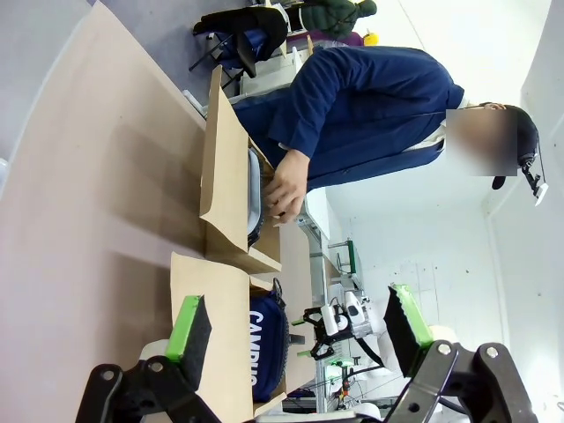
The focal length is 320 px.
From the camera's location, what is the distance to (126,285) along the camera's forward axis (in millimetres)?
365

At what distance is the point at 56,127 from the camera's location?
0.930 ft

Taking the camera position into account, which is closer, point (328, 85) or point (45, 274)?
point (45, 274)

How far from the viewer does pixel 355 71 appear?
2.101 feet

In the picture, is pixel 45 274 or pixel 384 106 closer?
pixel 45 274

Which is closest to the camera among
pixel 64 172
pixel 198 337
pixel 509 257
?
pixel 198 337

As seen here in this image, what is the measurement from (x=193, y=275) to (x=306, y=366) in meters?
0.841

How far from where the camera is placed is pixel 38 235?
0.829ft

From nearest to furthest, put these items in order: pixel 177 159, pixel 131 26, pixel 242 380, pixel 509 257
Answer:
1. pixel 242 380
2. pixel 177 159
3. pixel 131 26
4. pixel 509 257

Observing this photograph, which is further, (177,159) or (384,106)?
(384,106)

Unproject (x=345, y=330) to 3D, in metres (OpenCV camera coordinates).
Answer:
(0.164, 0.296, 0.785)

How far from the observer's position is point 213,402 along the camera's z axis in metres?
0.344

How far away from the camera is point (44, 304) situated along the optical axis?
24.6 centimetres

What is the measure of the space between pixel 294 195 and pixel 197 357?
0.542 metres

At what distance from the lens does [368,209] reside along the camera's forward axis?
13.483 feet

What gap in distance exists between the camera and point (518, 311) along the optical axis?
255.0cm

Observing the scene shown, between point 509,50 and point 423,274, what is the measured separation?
2.717 metres

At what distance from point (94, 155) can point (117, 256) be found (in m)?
0.129

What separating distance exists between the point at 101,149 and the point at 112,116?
0.176ft

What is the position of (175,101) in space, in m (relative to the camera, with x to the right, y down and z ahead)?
(-0.189, -0.204, 0.525)

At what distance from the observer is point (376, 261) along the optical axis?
3.952 metres

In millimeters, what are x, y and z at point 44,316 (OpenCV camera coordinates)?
(-234, 99, 242)

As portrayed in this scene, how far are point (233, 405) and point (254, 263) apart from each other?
0.892 feet
